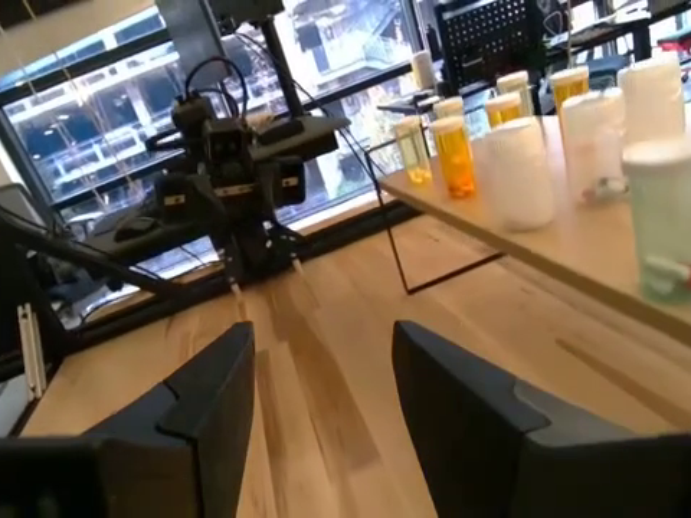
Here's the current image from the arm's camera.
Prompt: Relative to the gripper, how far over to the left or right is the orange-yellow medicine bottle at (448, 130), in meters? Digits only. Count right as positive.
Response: 0.126

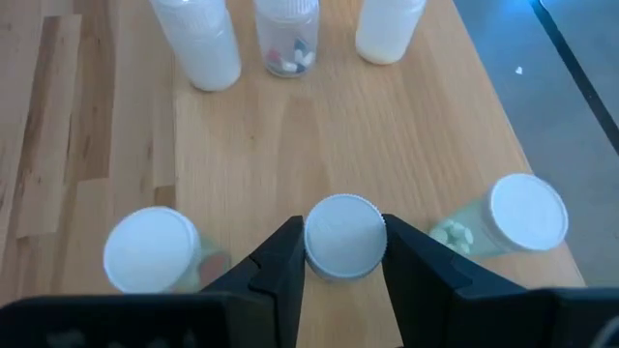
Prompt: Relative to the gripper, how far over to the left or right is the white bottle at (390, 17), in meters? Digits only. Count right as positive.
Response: 0.028

